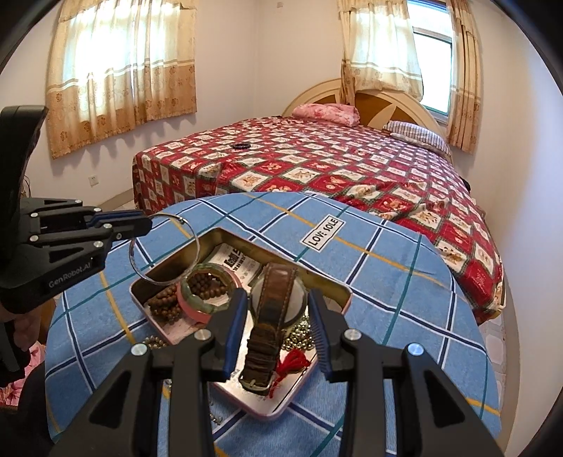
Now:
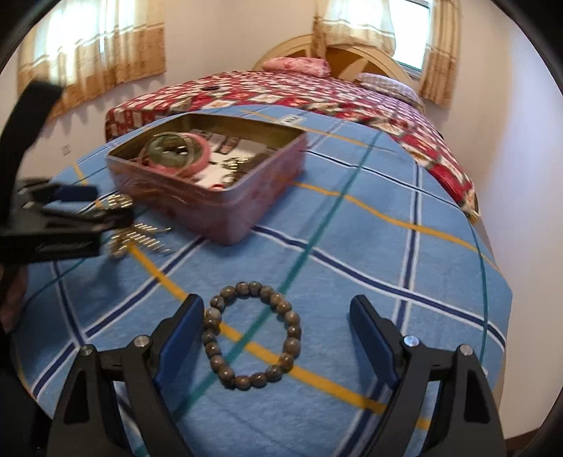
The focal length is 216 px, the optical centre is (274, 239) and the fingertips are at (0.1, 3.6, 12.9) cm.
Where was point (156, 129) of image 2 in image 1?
[183, 248]
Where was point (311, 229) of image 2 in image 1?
[339, 411]
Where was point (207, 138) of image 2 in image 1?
[239, 261]
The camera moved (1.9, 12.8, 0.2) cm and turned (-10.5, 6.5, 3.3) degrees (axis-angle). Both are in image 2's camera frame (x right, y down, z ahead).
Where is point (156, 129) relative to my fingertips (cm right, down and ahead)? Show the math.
Match in image 1: (183, 248)
Lens distortion: too large to triangulate
Depth by eye ≈ 23.4 cm
Right of the camera ≈ -16.2 cm
Down from the camera ≈ -15.0 cm
From the fingertips = (right, down, depth) - fingertips = (-16.2, -15.0, 23.4) - (0.1, 3.6, 12.9) = (-16.3, -18.6, 10.5) cm
Between the fingers? no
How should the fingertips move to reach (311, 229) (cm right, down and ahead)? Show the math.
Match in image 1: (339, 411)
Lens distortion: too large to triangulate
Depth by eye ≈ 16.9 cm
Right of the camera = (x - centre x) · depth / focal length = (311 - 274) · 16.9 / 216 = 2.9 cm
Down from the camera = (y - centre y) · depth / focal length = (229 - 239) · 16.9 / 216 = -0.8 cm
From the fingertips = (right, down, depth) - fingertips = (2.9, -0.8, 16.9) - (0.1, 3.6, 12.9) = (2.8, -4.4, 4.0) cm
Between the fingers? no
